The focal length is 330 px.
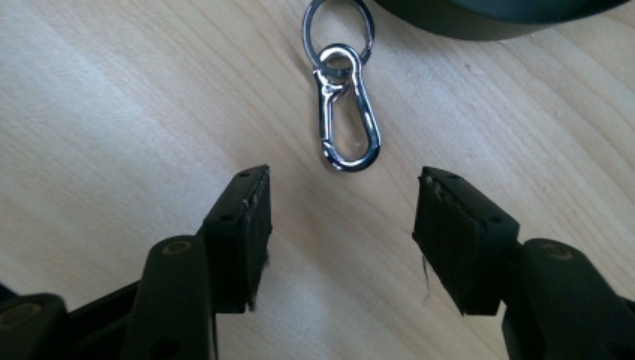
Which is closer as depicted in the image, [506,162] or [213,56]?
[213,56]

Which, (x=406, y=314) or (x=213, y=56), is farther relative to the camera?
(x=406, y=314)

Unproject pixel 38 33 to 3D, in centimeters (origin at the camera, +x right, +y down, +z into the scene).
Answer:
(-9.9, -5.2, 11.5)

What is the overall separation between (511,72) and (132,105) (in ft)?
0.51

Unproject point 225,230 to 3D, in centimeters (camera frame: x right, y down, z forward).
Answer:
(-2.0, 1.1, 7.0)

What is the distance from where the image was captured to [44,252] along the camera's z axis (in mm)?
131

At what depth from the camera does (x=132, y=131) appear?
0.13 m

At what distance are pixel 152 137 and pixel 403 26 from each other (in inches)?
4.26

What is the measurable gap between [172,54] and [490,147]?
136 millimetres

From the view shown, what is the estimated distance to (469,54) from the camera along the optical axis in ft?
0.44

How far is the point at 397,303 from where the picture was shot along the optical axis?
0.505 feet

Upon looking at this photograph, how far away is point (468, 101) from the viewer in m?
0.14

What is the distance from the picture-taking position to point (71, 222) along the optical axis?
13.0 cm

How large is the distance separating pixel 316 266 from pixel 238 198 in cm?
7.6

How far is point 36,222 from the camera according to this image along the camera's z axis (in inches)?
5.07

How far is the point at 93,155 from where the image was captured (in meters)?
0.13

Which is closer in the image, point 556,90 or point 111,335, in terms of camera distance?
point 111,335
